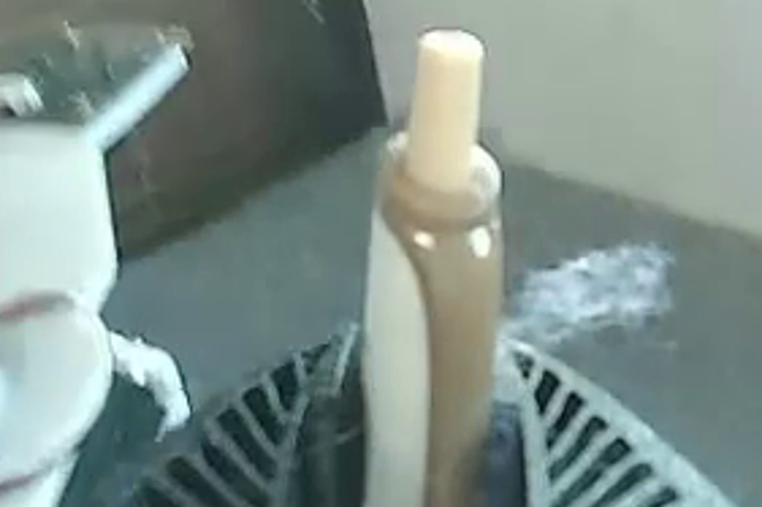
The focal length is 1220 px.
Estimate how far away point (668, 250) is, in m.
0.647
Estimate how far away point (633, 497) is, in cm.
10.1
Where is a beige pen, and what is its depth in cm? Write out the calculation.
Pixel: (432, 315)
Endpoints: (367, 401), (486, 412)
Apparent size = √((486 - 367)² + (412 - 401)²) = 120 px
Real size ≈ 1.1 cm
Depth = focal length × real size / apparent size = 1220 × 1.1 / 120 = 11.2 cm
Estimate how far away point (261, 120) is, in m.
0.822
